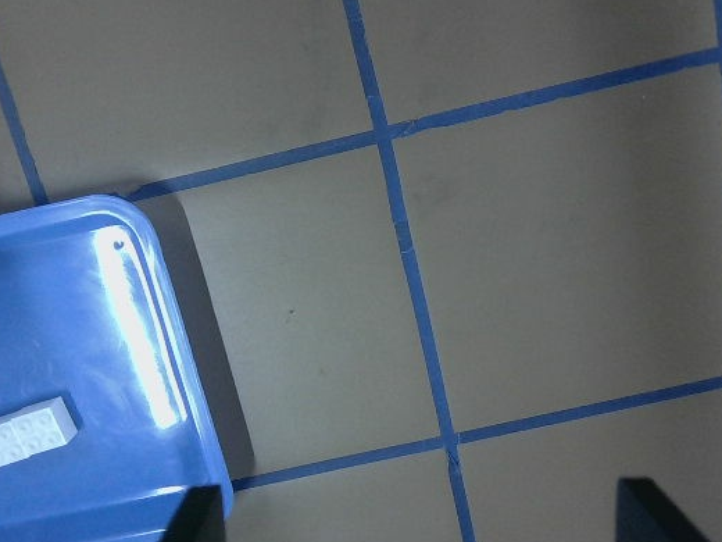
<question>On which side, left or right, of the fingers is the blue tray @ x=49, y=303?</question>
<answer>Left</answer>
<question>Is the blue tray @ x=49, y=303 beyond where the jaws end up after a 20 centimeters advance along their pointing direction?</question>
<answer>Yep</answer>
